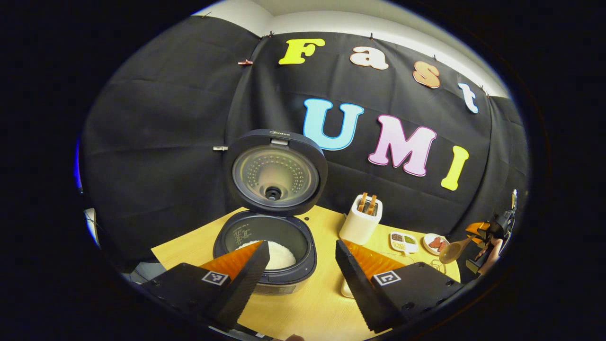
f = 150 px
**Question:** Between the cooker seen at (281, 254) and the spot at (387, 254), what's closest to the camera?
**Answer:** the cooker seen at (281, 254)

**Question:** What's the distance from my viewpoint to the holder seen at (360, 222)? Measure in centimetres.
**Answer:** 49.9 cm

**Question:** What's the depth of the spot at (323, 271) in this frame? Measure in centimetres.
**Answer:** 38.3 cm

